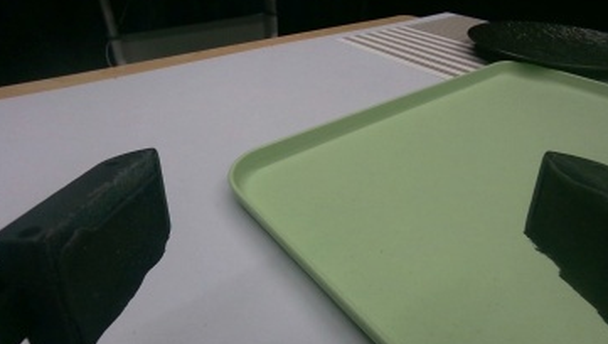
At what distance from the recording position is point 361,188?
24.1 centimetres

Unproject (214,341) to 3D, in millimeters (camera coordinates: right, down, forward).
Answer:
(-39, 74, 160)

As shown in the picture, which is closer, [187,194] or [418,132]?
[187,194]

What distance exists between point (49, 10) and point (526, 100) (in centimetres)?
172.6

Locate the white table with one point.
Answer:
[135,112]

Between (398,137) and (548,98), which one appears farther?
(548,98)

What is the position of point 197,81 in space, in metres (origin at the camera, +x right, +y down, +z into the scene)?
(-0.116, -0.099, 0.408)

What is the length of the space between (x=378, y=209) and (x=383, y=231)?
0.062 ft

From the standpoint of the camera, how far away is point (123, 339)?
162 mm

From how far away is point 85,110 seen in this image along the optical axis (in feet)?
1.159

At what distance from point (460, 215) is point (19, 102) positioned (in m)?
0.416

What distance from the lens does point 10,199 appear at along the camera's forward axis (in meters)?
0.244

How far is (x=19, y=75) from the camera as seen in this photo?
1499mm

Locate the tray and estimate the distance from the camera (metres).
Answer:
[437,211], 0.221 metres

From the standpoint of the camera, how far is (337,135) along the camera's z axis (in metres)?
0.291

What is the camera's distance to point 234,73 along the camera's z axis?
1.408ft

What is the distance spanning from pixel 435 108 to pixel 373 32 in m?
0.279

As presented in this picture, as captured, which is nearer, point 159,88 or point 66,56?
point 159,88

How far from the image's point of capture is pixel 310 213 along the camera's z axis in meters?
0.222
